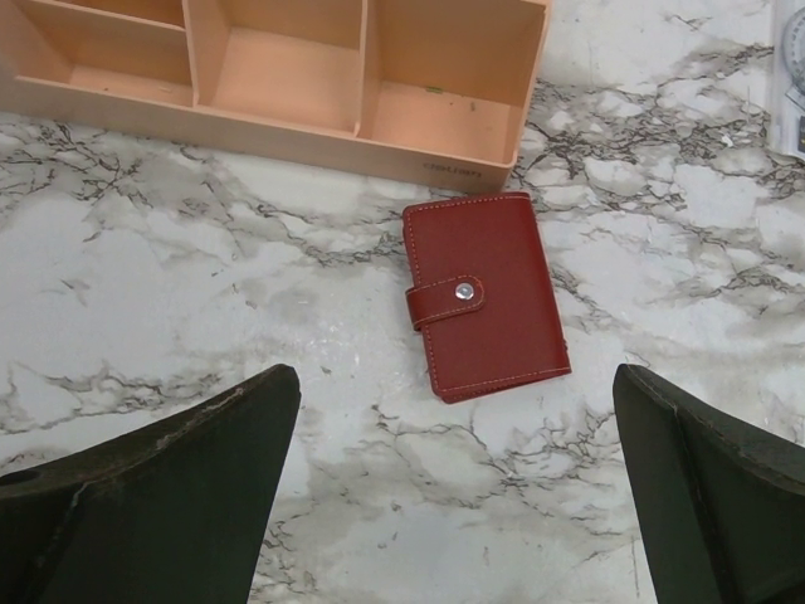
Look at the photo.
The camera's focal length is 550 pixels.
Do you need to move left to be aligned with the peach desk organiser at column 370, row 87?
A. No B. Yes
B
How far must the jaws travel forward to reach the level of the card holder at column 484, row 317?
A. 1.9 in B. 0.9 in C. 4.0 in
C
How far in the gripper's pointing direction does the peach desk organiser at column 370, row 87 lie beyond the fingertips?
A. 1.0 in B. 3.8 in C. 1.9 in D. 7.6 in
D
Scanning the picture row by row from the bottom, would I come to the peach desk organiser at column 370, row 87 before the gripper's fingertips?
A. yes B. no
B
